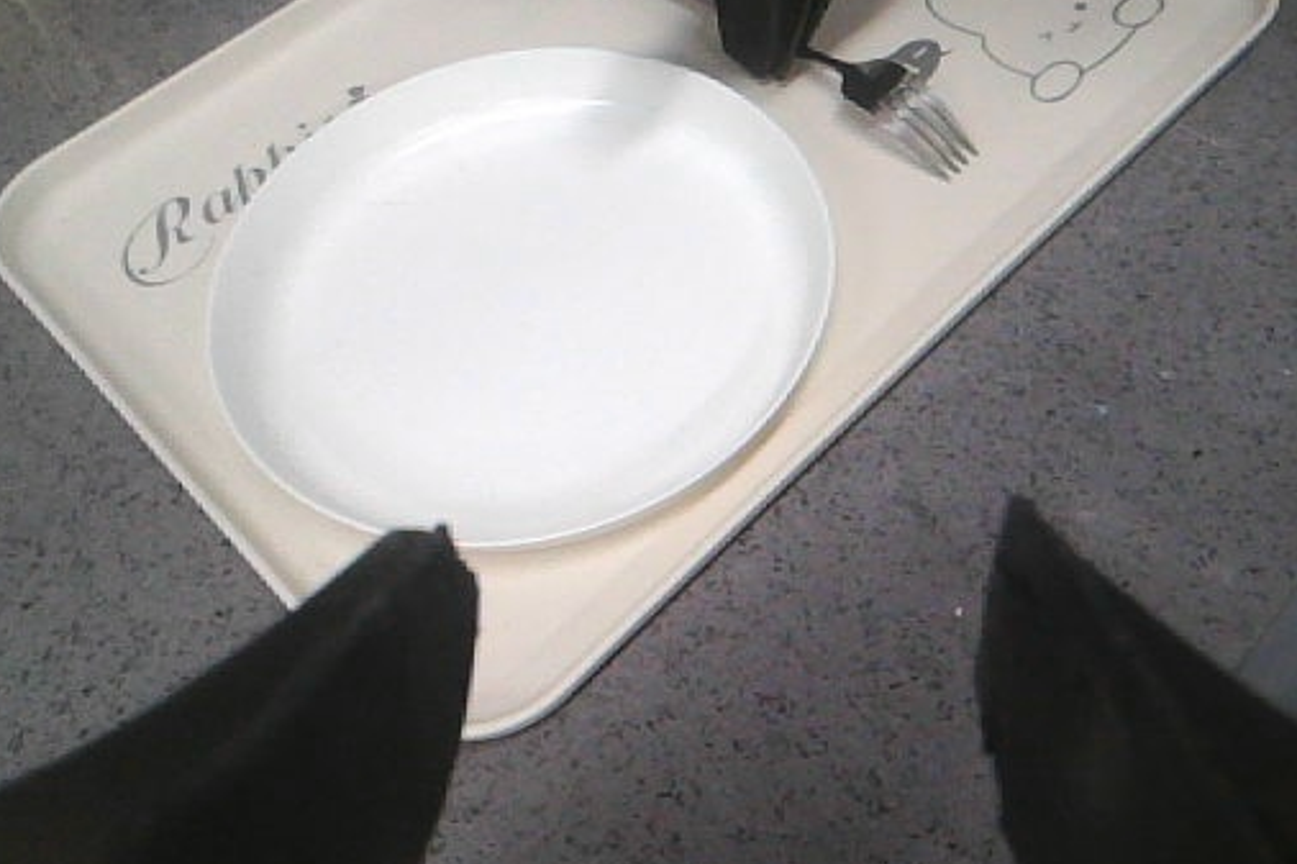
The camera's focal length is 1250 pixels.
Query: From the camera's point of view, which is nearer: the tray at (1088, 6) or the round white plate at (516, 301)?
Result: The round white plate
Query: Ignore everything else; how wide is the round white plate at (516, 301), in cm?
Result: ~18.1 centimetres
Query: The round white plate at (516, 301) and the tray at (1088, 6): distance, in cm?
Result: ~22.7 centimetres
